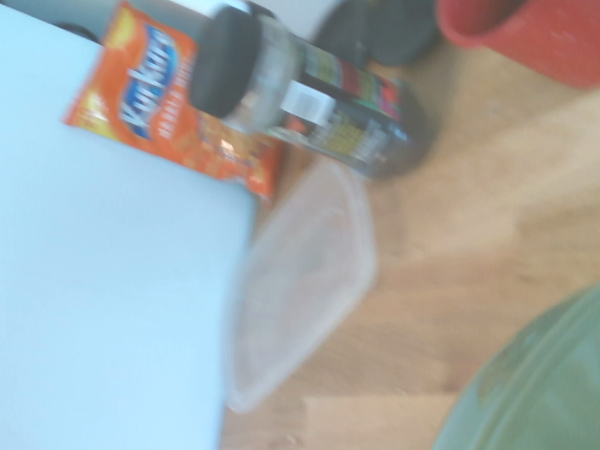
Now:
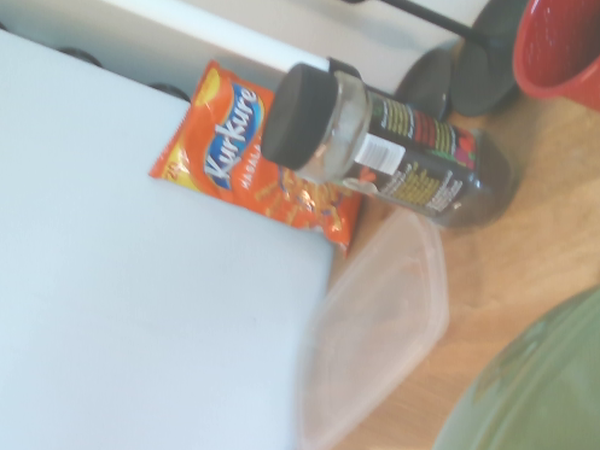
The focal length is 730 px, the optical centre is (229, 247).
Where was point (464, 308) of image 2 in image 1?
[389, 257]
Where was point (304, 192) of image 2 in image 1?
[223, 141]
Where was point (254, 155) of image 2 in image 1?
[170, 101]
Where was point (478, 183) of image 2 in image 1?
[399, 133]
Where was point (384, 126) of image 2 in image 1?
[310, 73]
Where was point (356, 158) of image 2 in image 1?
[283, 106]
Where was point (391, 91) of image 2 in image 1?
[307, 36]
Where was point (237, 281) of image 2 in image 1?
[159, 236]
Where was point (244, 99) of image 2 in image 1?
[158, 42]
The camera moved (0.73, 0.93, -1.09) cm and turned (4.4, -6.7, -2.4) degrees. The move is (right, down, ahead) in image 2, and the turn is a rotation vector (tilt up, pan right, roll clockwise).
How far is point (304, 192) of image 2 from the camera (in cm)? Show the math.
In image 1: (223, 141)
Lens distortion: small
Without the rotation = (223, 141) rotated by (-4.4, 6.7, 2.4) degrees = (312, 199)
Disparity in x = 312 - 304 = 8 px, too small to triangulate
Depth by eye ≈ 66.7 cm
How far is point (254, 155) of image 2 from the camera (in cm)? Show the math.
In image 1: (170, 101)
Lens distortion: small
Without the rotation = (170, 101) rotated by (-4.4, 6.7, 2.4) degrees = (261, 158)
Disparity in x = 261 - 254 = 7 px, too small to triangulate
Depth by eye ≈ 66.5 cm
